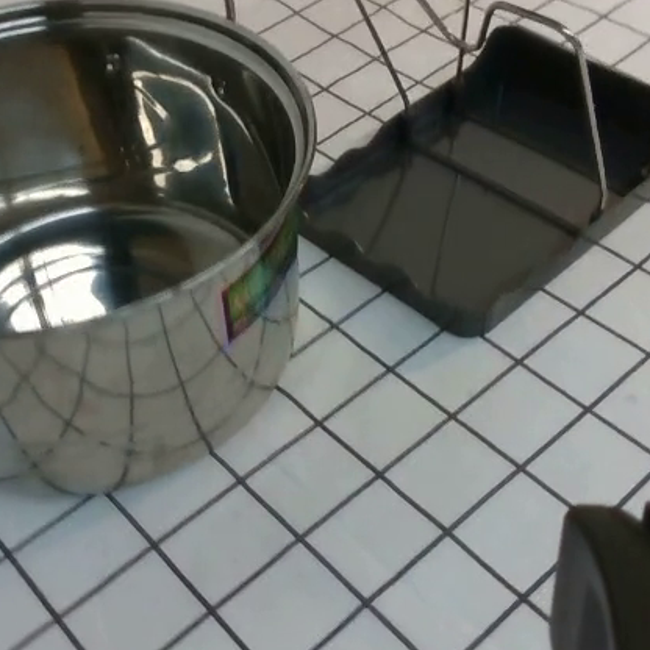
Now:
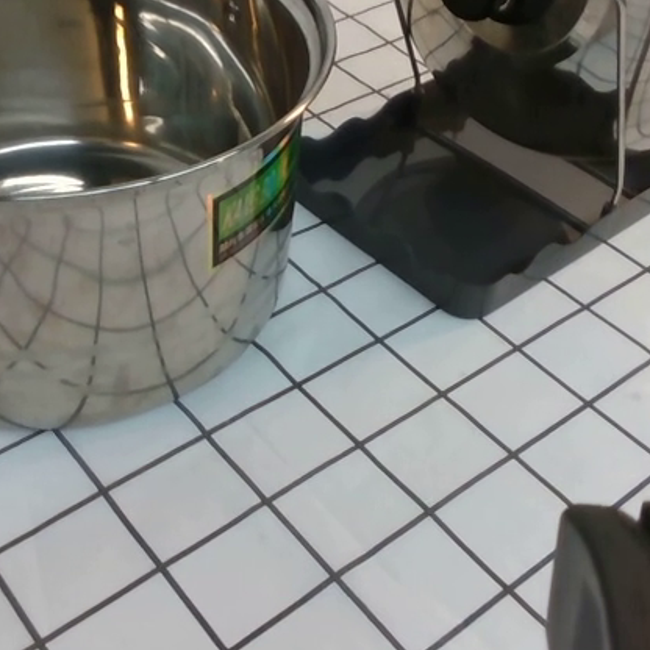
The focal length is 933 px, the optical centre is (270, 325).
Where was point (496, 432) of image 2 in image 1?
[503, 447]
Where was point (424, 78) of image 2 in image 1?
[412, 98]
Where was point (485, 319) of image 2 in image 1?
[486, 336]
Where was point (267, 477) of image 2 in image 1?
[299, 515]
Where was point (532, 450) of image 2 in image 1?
[537, 462]
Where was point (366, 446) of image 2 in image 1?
[386, 474]
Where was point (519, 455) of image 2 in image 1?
[526, 468]
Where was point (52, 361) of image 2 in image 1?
[96, 441]
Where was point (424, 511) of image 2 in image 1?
[442, 532]
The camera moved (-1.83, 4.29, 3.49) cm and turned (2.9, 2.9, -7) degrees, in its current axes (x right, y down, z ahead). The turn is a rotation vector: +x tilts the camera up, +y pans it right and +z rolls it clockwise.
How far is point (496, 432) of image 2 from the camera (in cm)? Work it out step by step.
Match in image 1: (503, 447)
Lens distortion: small
Without the rotation = (503, 447) rotated by (-2.9, -2.9, 7) degrees = (436, 518)
Shift in y = 518 - 432 = 86 px
Pixels from centre = 518 - 325 = 193 px
Depth = (focal length * move down - pixels from centre * move ahead) / shift = (933 * 4.29 - 193 * 3.49) / 86 = (4002.57 - 673.57) / 86 = 3329 / 86 = 38.7 cm
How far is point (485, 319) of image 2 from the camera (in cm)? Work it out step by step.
Match in image 1: (486, 336)
Lens distortion: small
Without the rotation = (486, 336) rotated by (-2.9, -2.9, 7) degrees = (432, 406)
Shift in y = 406 - 319 = 87 px
Pixels from centre = 406 - 325 = 81 px
Depth = (focal length * move down - pixels from centre * move ahead) / shift = (933 * 4.29 - 81 * 3.49) / 87 = (4002.57 - 282.69) / 87 = 3719.88 / 87 = 42.8 cm
